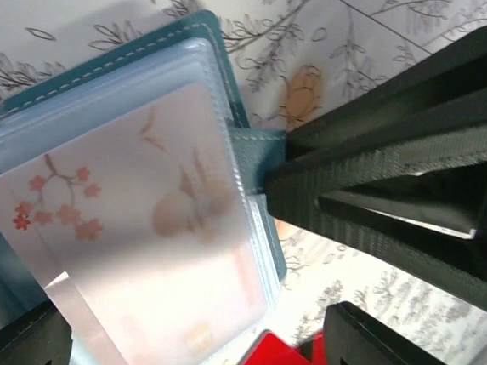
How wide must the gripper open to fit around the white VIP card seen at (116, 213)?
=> around 55mm
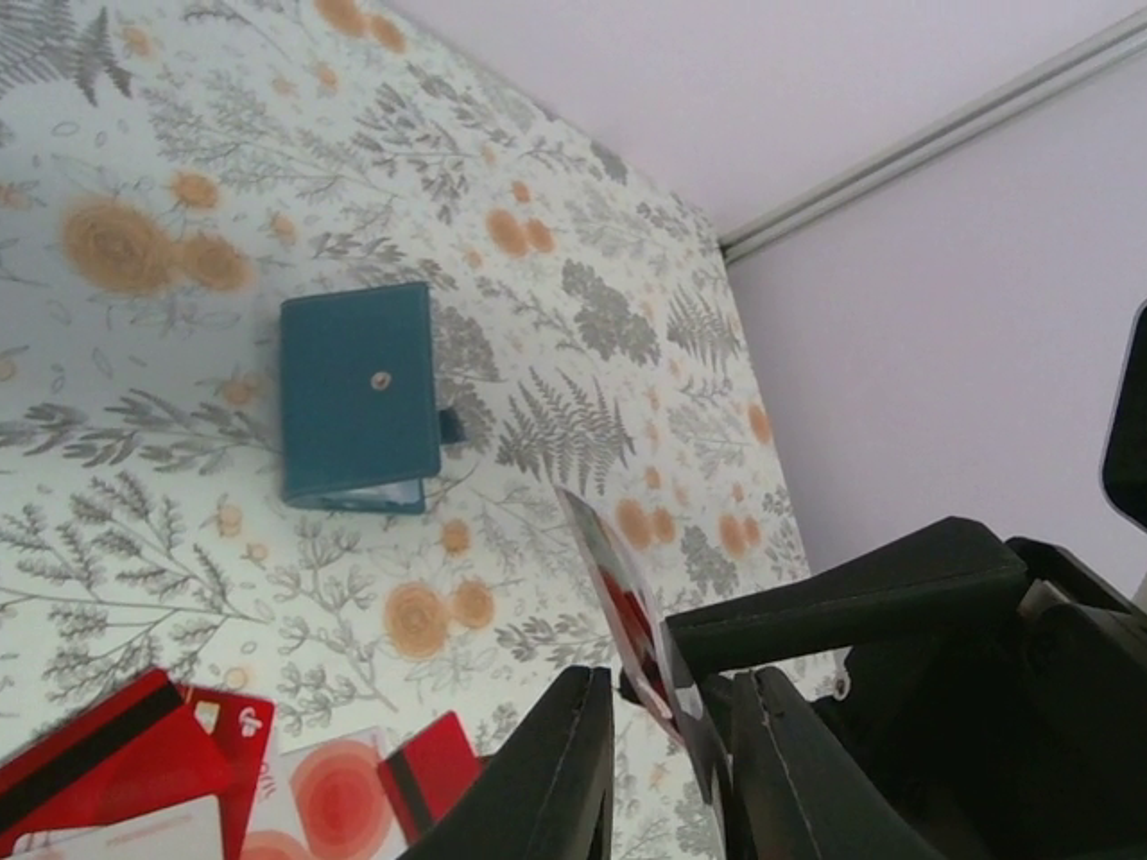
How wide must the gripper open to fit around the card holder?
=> around 74mm
